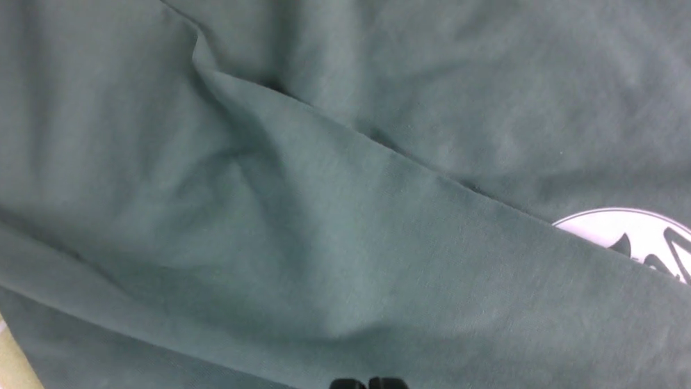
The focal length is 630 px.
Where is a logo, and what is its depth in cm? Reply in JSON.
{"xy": [653, 251], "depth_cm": 22.3}
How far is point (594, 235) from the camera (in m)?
0.225
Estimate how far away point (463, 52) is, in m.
0.235
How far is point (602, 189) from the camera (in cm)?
22.7
